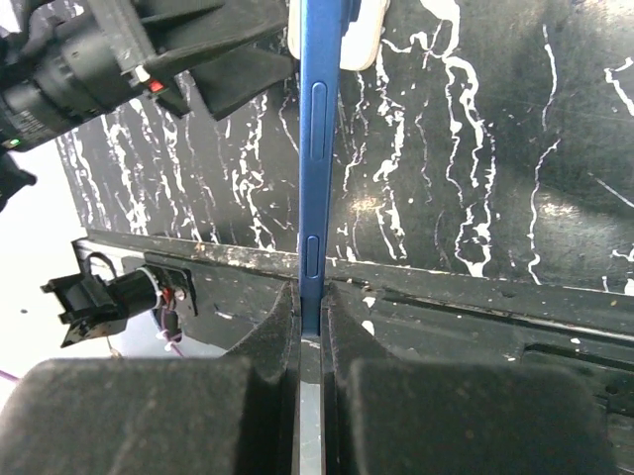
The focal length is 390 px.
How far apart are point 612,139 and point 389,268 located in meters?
0.17

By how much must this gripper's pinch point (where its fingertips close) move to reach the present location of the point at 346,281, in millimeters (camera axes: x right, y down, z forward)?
(27, 16, 202)

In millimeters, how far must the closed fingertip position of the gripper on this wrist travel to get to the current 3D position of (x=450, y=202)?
153

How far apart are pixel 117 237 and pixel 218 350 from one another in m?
0.28

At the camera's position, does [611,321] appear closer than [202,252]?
Yes

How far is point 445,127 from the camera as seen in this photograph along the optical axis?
0.820 ft

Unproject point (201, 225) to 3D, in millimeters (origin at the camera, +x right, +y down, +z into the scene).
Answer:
(-139, -20, 466)

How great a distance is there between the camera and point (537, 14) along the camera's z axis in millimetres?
202

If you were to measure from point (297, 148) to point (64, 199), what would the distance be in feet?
2.03

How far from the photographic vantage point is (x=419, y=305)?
30.9 centimetres

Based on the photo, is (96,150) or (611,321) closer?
(611,321)

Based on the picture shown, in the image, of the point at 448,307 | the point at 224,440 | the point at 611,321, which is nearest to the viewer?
the point at 224,440

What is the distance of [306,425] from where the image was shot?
0.09 m

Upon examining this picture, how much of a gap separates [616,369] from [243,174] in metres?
0.33

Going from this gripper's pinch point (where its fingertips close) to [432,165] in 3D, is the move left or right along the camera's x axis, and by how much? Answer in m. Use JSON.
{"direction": "right", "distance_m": 0.079}

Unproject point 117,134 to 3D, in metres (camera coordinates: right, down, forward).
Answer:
(-0.276, -0.148, 0.531)

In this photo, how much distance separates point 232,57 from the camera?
0.31m

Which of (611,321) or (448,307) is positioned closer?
(611,321)

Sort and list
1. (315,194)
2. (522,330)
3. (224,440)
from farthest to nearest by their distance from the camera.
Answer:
(522,330)
(315,194)
(224,440)

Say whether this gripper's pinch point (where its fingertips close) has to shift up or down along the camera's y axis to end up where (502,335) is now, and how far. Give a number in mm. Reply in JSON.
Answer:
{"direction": "down", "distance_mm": 47}

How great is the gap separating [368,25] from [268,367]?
0.25 metres

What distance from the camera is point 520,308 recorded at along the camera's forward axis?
0.26 meters

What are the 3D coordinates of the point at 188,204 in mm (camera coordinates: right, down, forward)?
(-156, -45, 469)

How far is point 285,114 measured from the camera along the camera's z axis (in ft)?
1.08

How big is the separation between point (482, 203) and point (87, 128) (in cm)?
58.5

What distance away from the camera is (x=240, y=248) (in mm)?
437

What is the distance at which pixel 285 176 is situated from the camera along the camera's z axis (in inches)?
13.87
